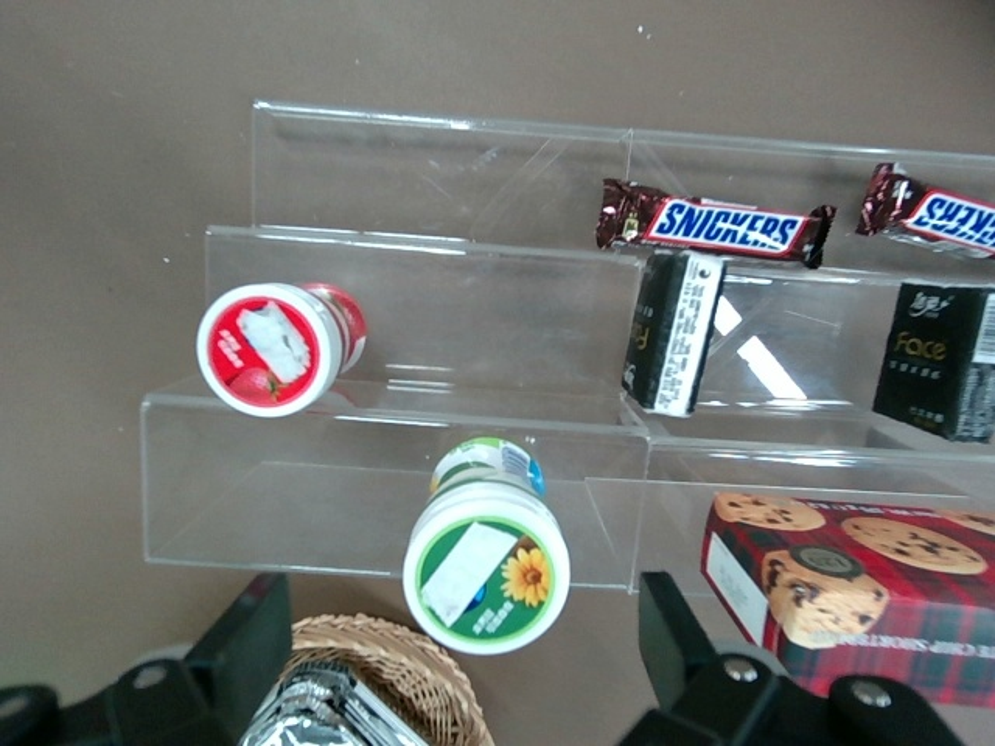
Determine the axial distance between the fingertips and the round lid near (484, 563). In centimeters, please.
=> Close to 3.6cm.
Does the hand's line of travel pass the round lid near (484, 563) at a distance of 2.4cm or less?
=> yep
